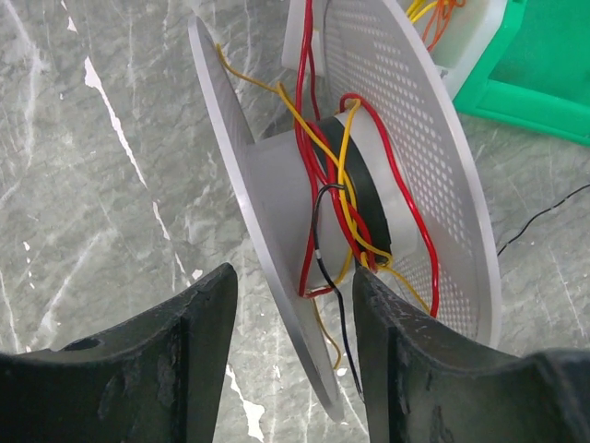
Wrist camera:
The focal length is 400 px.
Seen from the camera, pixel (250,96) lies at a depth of 299 mm.
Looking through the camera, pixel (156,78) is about 296 mm away.
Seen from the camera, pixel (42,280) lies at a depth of 311 mm.
